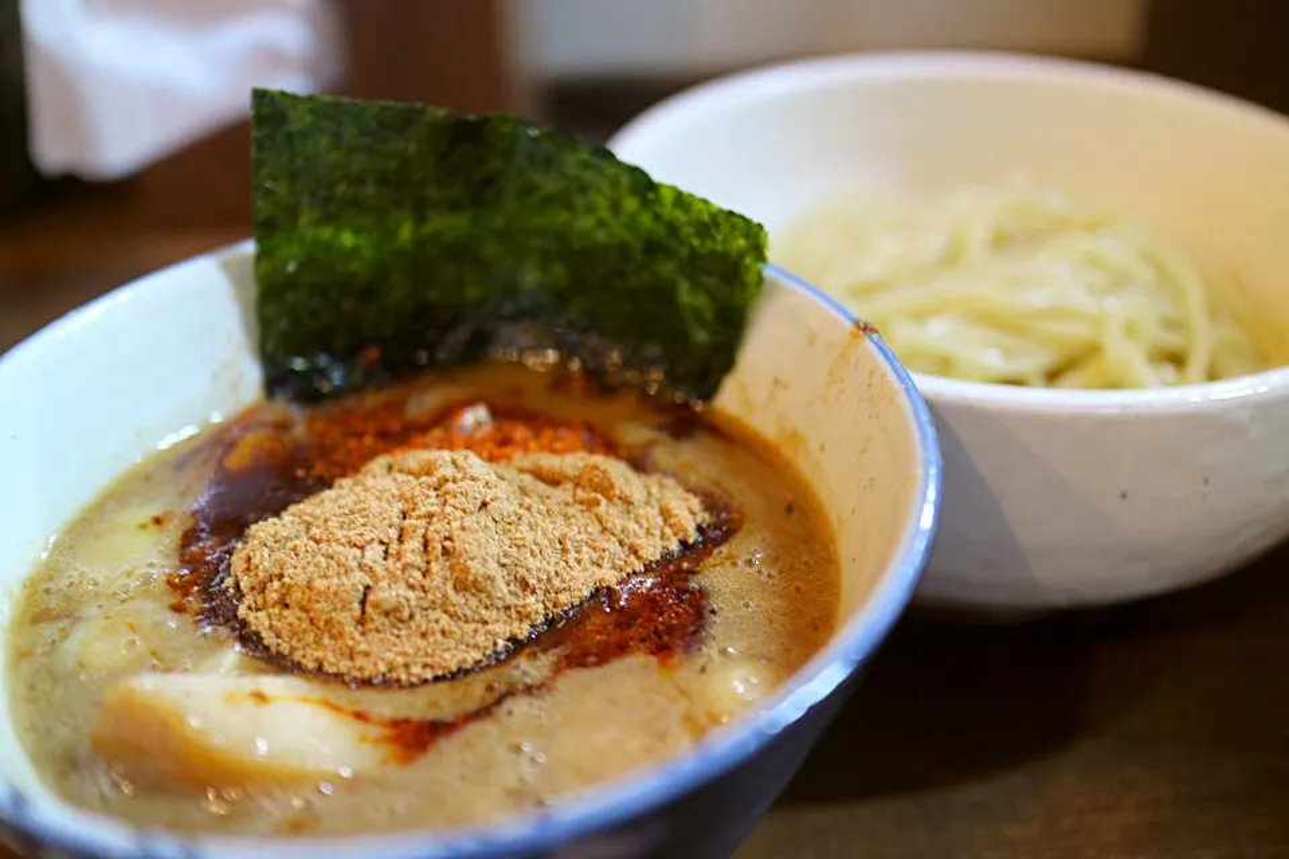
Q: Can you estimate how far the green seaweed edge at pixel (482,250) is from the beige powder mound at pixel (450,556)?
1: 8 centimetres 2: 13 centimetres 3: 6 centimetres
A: 1: 8 centimetres
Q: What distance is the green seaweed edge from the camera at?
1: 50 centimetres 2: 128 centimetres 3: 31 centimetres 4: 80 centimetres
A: 3: 31 centimetres
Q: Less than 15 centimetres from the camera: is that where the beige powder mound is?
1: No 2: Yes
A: 1: No
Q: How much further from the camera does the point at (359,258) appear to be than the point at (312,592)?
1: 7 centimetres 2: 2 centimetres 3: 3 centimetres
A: 1: 7 centimetres
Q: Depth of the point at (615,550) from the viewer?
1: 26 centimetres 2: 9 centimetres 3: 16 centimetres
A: 1: 26 centimetres
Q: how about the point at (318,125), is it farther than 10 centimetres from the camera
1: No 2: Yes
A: 2: Yes
